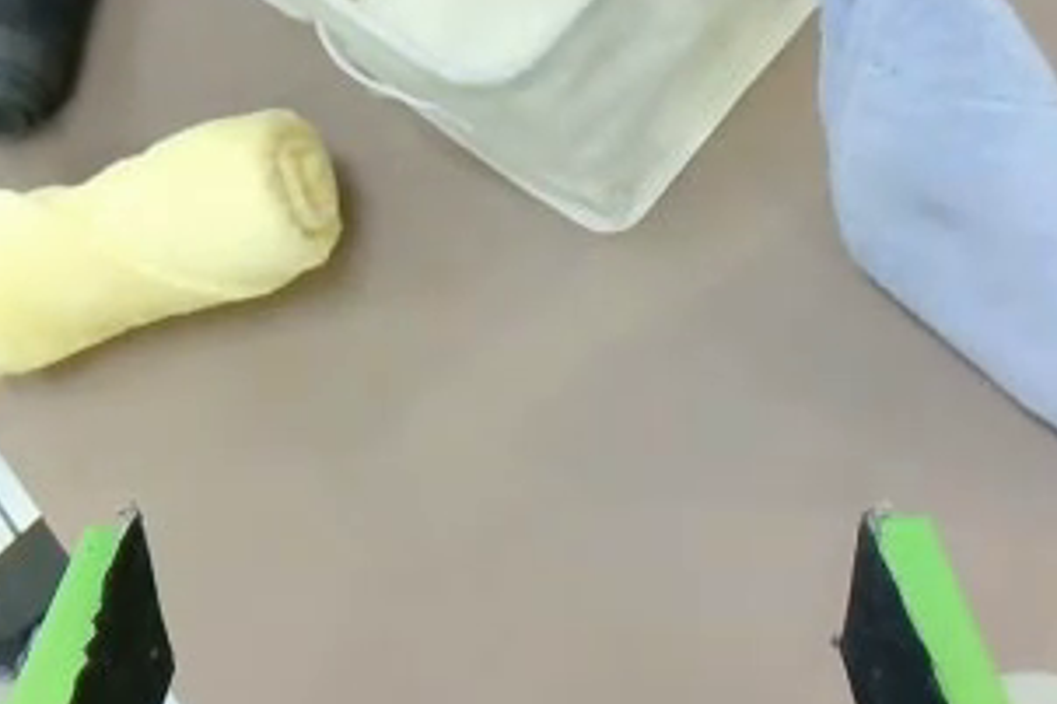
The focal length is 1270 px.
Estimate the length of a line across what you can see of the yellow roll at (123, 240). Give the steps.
Physical size ≈ 7.7 cm
Edge pixels: (103, 174), (149, 321)
Size in pixels = √((149 − 103)² + (321 − 174)²) = 154 px
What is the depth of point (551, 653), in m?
0.502
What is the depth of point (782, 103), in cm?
55.4
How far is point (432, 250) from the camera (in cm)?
59.8
